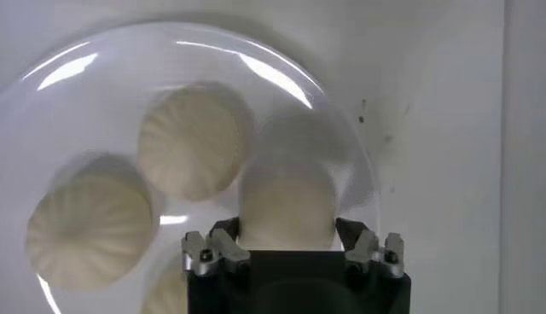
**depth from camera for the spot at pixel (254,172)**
~23.8 centimetres.

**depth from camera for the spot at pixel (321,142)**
~24.1 centimetres.

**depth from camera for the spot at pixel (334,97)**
~25.6 centimetres.

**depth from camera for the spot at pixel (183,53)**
~21.9 centimetres.

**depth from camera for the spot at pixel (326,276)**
~14.5 centimetres.

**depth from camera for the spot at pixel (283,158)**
~24.1 centimetres.

